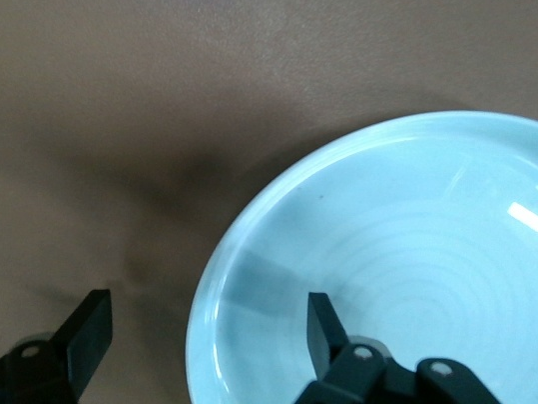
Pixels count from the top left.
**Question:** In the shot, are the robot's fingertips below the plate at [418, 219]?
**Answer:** Yes.

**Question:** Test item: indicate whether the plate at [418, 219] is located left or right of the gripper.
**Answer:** Going by the photo, right.

